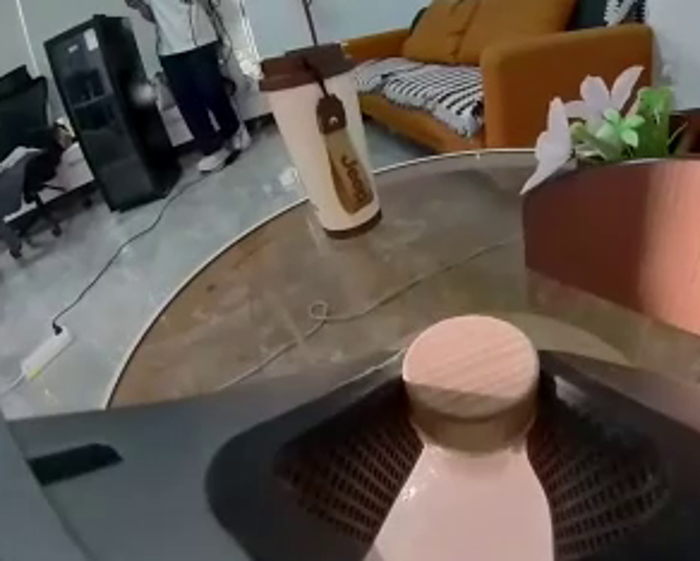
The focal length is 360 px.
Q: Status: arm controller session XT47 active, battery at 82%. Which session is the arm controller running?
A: The arm controller is running session XT47.
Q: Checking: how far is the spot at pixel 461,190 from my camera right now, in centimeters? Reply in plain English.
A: Looking through the camera, the spot at pixel 461,190 is about 40.6 cm away.
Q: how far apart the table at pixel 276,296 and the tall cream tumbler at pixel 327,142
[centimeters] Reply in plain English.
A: Taking depth into account, the table at pixel 276,296 and the tall cream tumbler at pixel 327,142 are 15.2 cm apart.
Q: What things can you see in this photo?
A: I can see a lidded cup, a round table, a pale pink bottle with a round cap, flowers, a sofa with a striped cloth, a black cabinet, a power strip and a person standing in the background.
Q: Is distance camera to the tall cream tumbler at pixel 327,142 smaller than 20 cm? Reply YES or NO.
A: NO.
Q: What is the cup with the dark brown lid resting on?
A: The cup is resting on the round table.
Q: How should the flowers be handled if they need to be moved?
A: Move them gently by whatever is holding them, and avoid squeezing the petals or leaves.
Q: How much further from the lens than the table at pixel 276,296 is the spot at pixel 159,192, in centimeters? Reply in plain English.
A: From the camera, the spot at pixel 159,192 is more distant than the table at pixel 276,296 by 181.4 cm.
